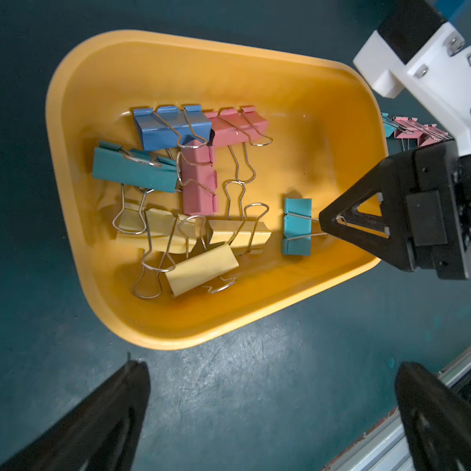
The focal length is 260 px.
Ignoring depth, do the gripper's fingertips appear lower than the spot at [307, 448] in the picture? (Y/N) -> N.
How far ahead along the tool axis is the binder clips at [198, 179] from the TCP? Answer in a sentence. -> The approach depth from the fingertips to the binder clips at [198, 179] is about 12.7 cm.
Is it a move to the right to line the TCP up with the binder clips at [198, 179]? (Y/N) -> N
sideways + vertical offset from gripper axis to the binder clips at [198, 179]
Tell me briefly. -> Shift 5.5 cm left and 3.0 cm up.
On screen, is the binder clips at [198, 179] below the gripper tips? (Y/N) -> N.
